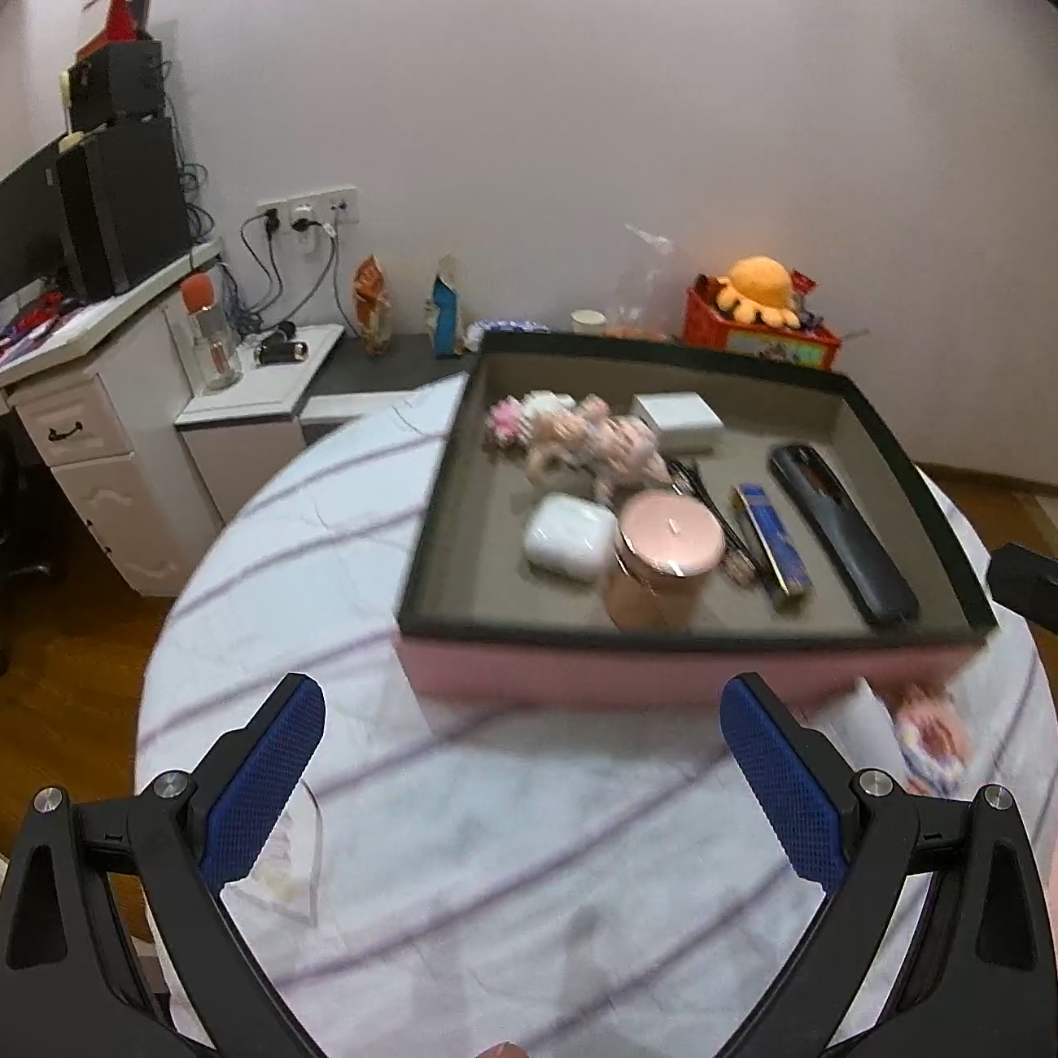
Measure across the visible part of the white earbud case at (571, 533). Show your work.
True size ≈ 4.2 cm
Endpoints: (560, 577), (581, 499)
Size in pixels = √((581 − 560)² + (577 − 499)²) = 81 px
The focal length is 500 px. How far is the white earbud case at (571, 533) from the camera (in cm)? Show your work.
Distance = focal length × true size ÷ size in pixels = 500 × 4.2 ÷ 81 = 25.9 cm
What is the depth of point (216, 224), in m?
0.89
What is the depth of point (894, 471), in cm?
25.5
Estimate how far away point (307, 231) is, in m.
0.93
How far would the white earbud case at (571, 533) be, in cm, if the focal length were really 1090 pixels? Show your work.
Distance = focal length × true size ÷ size in pixels = 1090 × 4.2 ÷ 81 = 56.5 cm
